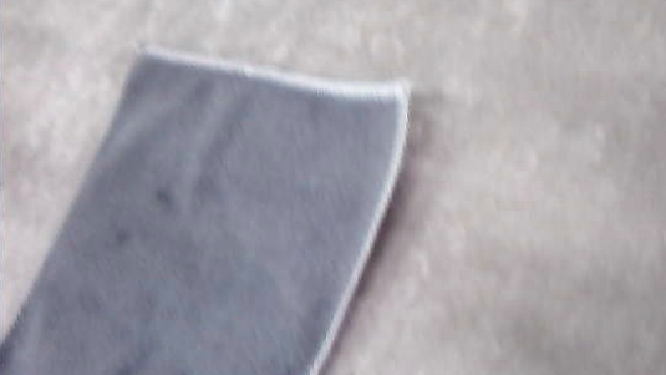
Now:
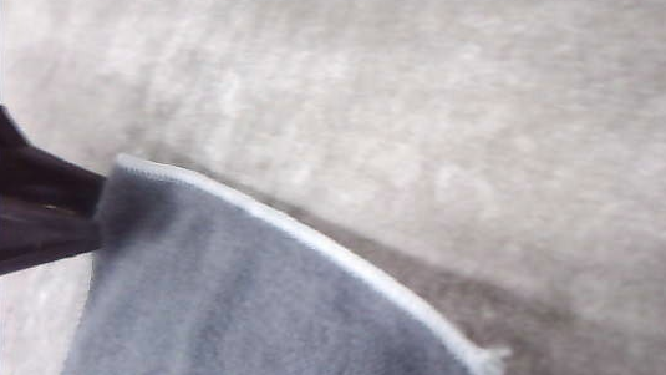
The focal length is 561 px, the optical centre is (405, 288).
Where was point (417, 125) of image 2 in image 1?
[359, 14]
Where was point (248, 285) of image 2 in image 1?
[244, 116]
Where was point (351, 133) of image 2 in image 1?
[316, 22]
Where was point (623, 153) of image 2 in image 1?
[466, 18]
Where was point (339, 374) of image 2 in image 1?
[312, 150]
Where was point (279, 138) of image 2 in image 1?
[264, 30]
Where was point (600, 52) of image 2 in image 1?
out of view
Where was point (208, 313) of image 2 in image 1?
[212, 139]
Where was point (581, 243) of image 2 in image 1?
[447, 59]
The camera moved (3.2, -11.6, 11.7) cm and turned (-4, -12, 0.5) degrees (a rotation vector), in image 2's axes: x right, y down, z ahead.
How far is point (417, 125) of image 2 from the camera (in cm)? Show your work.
In image 1: (359, 14)
Lens distortion: small
Corrected for the turn = (359, 14) rotated by (4, 12, -0.5) degrees = (475, -38)
Shift in y = -38 − 125 = -163 px
Pixels from centre = -38 − 288 = -326 px
Depth = (focal length × move down − pixels from centre × move ahead) / shift = (561 × (-11.6) − (-326) × 11.7) / (-163) = (-6507.6 − (-3814.2)) / (-163) = -2693.4 / (-163) = 16.5 cm
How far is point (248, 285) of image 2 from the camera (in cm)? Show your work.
In image 1: (244, 116)
Lens distortion: small
Corrected for the turn = (244, 116) rotated by (4, 12, -0.5) degrees = (362, 80)
Shift in y = 80 − 285 = -205 px
Pixels from centre = 80 − 288 = -208 px
Depth = (focal length × move down − pixels from centre × move ahead) / shift = (561 × (-11.6) − (-208) × 11.7) / (-205) = (-6507.6 − (-2433.6)) / (-205) = -4074 / (-205) = 19.9 cm
